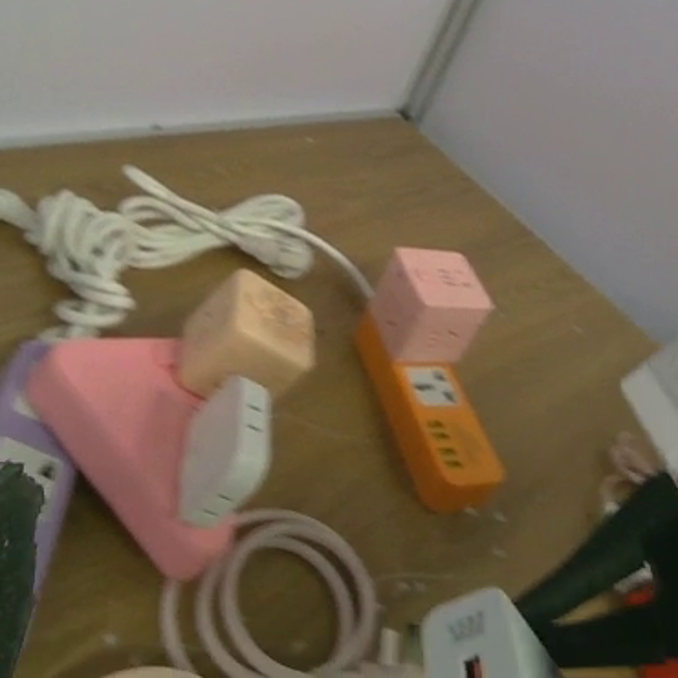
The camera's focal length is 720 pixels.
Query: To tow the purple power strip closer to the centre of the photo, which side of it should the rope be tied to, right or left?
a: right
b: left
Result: a
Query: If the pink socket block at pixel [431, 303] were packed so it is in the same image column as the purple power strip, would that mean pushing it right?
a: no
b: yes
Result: a
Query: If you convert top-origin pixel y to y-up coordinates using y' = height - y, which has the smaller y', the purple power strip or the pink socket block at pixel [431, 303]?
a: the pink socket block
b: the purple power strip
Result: b
